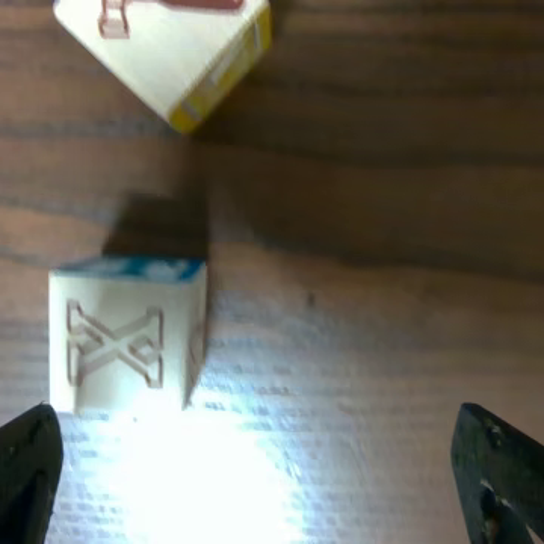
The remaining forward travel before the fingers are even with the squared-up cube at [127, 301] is 1.9 centimetres.
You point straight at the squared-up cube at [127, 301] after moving 2.5 centimetres to the left and 2.2 centimetres up.
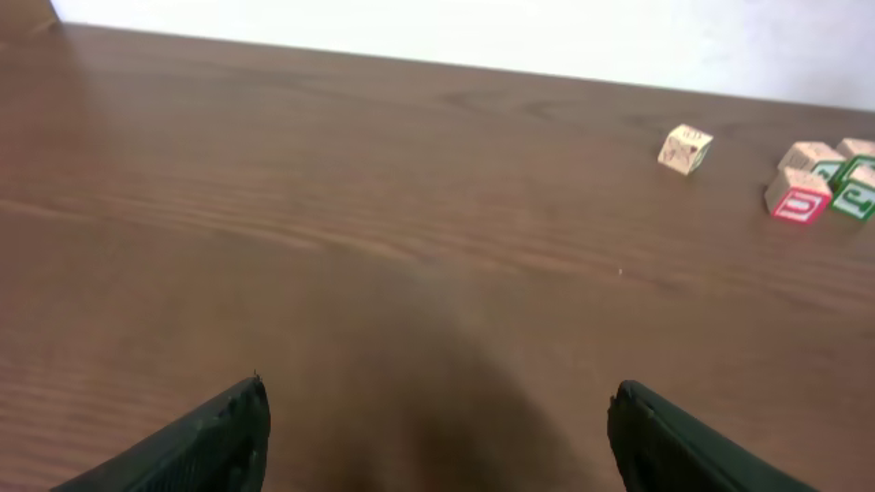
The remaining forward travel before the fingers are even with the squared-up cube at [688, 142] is 31.2 centimetres.
